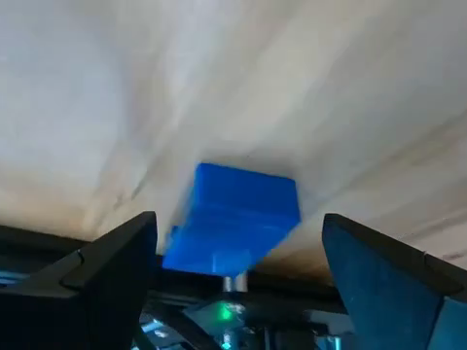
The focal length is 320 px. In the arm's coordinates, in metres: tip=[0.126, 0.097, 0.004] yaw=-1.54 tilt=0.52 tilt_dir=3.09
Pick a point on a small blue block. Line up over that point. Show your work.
Small blue block: pixel (233, 221)
Going straight down, the gripper lands at: (240, 232)
Error right in the image: about -0.003 m
Error up in the image: about 0.012 m
Image right, in the arm's axes = (cos(yaw), sin(yaw)) = (cos(-1.54), sin(-1.54)) = (0.031, -1.000)
Image up, in the arm's axes = (-sin(yaw), cos(yaw)) = (1.000, 0.031)
Move = error right * image right + error up * image up = -0.003 * (0.031, -1.000) + 0.012 * (1.000, 0.031) = (0.012, 0.003) m
Target = tip + move = (0.126, 0.097) + (0.012, 0.003) = (0.138, 0.100) m
Length of the move = sqrt(0.012^2 + 0.003^2) = 0.012 m
Already lined up (within 0.02 m)? 0.012 < 0.02, so yes
